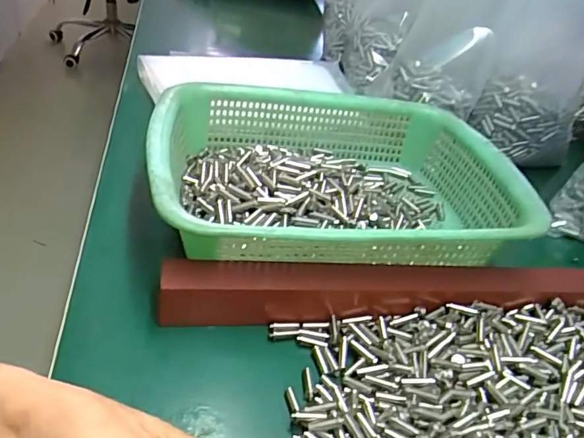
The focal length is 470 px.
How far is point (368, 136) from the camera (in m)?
0.364
